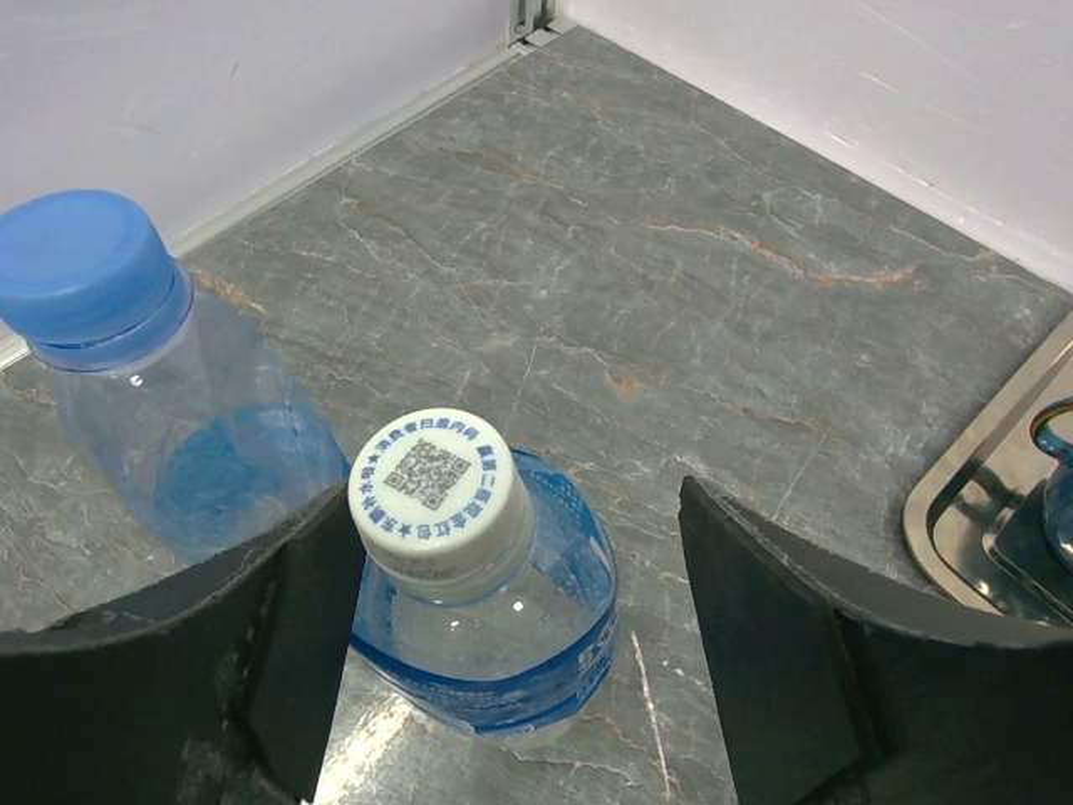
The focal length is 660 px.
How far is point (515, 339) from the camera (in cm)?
38.6
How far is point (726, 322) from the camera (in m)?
0.40
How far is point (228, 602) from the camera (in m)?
0.08
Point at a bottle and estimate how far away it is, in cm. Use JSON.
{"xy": [176, 394], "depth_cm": 14.5}
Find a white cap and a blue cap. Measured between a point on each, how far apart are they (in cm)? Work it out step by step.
White cap: at (441, 507), depth ≈ 11.9 cm
Blue cap: at (94, 292), depth ≈ 11.8 cm
Difference across the image ≈ 7.4 cm
Depth difference = 11.9 - 11.8 = 0.1 cm
Straight-line distance = sqrt(difference across the image^2 + depth difference^2) = sqrt(7.4^2 + 0.1^2) = 7.4 cm
